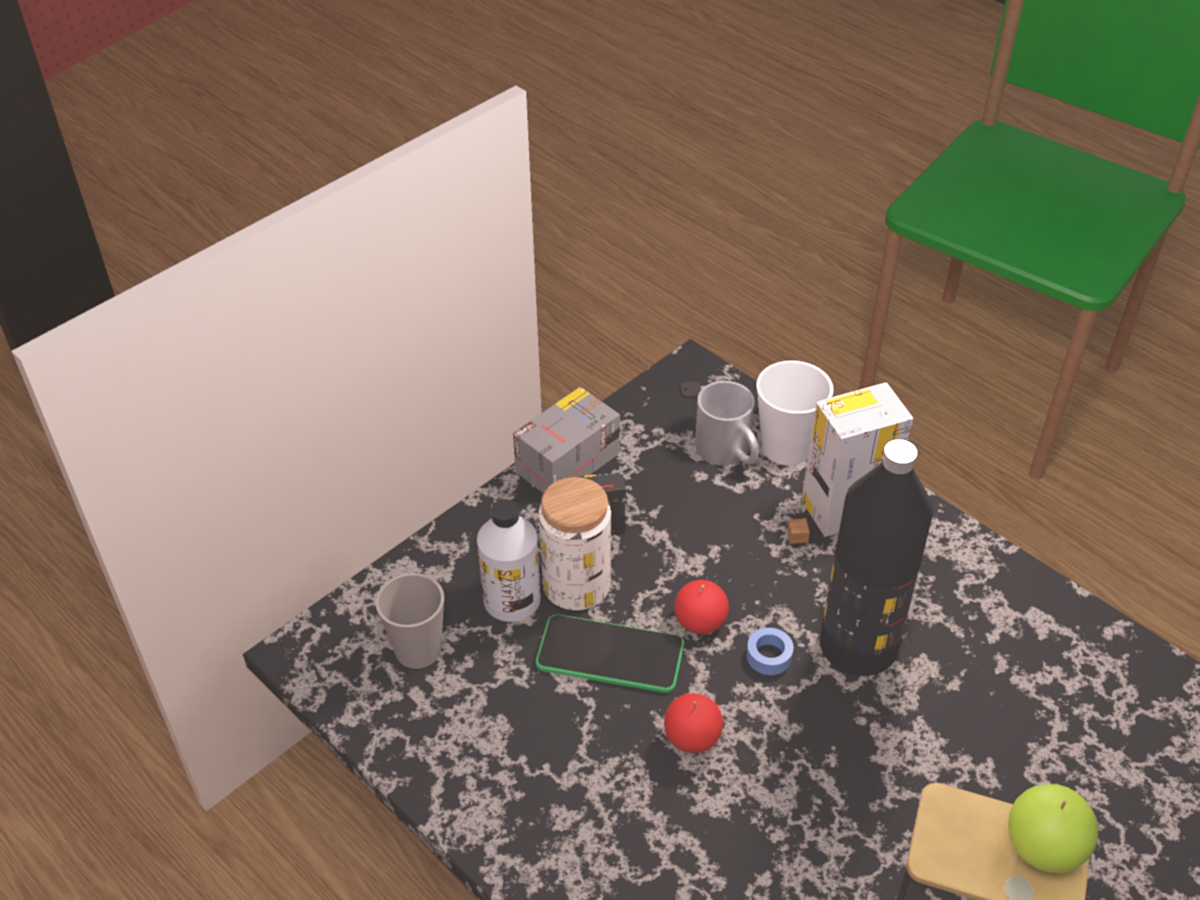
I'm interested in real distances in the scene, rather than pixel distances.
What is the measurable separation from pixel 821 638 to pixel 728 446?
0.954ft

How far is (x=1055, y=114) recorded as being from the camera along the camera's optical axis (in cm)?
363.5

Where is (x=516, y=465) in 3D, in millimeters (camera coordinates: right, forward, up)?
(-103, 1740, -19)

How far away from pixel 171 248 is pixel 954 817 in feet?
8.547

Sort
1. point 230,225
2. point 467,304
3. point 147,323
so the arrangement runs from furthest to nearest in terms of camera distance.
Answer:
point 230,225 > point 467,304 > point 147,323

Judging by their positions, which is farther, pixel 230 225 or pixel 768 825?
pixel 230 225

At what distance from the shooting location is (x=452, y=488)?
229.0 centimetres

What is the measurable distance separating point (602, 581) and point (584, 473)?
0.196 meters

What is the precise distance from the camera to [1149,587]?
256.6cm

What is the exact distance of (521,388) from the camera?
89.91 inches

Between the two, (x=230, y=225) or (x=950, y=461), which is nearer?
(x=950, y=461)

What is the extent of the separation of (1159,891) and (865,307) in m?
1.899

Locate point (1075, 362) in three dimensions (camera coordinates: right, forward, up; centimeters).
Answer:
(85.5, 252.6, 15.7)

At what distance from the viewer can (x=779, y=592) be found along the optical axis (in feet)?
5.313

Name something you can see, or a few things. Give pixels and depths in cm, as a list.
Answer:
- coin (1018, 888): 108.7 cm

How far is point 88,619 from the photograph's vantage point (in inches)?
99.45

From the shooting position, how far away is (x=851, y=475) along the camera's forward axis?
1609mm

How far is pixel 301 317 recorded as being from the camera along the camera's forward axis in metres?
1.831
